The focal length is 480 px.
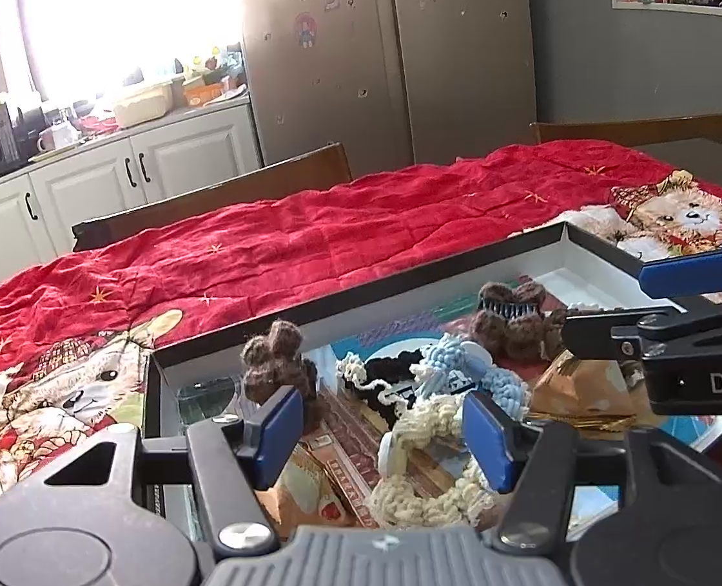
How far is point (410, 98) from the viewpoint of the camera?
1344 mm

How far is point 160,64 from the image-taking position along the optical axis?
1.742m

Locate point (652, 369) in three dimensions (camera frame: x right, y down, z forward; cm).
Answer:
(8.3, 2.3, 11.9)

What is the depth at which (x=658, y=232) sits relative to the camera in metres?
0.389

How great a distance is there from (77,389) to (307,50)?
46.27 inches

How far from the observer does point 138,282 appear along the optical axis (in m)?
0.442

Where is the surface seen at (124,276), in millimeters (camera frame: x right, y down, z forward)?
(-246, -16, 457)

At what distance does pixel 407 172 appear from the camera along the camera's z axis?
23.53 inches

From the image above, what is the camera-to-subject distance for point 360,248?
1.446ft

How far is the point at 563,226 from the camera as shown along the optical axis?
0.348 meters

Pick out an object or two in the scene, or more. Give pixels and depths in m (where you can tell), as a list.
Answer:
- black-and-cream scrunchie [366,380]: 0.231 m
- tan snack packet [579,395]: 0.202 m
- cream rope knot [425,478]
- brown crocheted clip [277,365]: 0.229 m
- fridge [380,14]: 1.207 m
- shallow black-rimmed tray [425,274]: 0.325 m

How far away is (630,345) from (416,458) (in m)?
0.114

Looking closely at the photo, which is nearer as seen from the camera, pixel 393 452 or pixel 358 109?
pixel 393 452

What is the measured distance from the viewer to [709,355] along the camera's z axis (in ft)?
0.334

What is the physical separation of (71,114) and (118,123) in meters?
0.278

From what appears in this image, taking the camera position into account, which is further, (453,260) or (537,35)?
(537,35)

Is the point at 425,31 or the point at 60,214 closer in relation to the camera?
the point at 425,31

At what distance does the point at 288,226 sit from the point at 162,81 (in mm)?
1457
